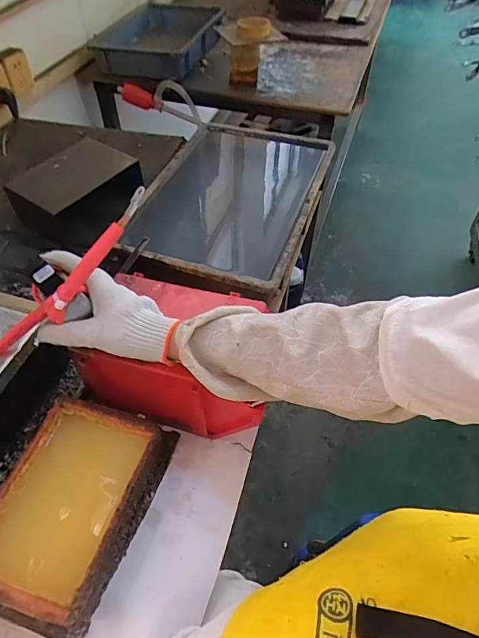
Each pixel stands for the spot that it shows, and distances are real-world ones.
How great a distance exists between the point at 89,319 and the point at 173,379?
11.0 centimetres

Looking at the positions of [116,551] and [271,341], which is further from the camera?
[116,551]

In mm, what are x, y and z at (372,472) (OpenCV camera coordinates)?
(392, 456, 1273)

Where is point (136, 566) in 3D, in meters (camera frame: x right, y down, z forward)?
(-0.110, 0.264, 0.448)

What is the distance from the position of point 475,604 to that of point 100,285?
17.63 inches

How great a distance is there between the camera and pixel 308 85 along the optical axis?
4.412 ft

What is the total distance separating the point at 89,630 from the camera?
1.329ft

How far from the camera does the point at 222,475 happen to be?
512 millimetres

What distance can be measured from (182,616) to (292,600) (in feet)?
0.417

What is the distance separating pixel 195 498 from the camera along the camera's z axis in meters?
0.489

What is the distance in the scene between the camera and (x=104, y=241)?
42.7 centimetres

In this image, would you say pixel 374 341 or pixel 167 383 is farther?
pixel 167 383

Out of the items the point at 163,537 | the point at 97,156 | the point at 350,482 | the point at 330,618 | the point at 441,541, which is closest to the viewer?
the point at 330,618

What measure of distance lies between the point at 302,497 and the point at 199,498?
851 mm

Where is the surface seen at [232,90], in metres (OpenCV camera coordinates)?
(-0.022, -0.672, 1.309)

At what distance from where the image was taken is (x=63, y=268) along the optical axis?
1.512ft

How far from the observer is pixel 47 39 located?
1413mm

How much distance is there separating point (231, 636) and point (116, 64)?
58.69 inches

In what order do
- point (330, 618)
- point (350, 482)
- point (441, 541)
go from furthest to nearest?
1. point (350, 482)
2. point (441, 541)
3. point (330, 618)

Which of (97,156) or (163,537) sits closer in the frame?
(163,537)

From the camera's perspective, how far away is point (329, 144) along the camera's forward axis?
87.5 centimetres

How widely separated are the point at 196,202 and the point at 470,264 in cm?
159.8

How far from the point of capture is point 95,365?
1.630ft
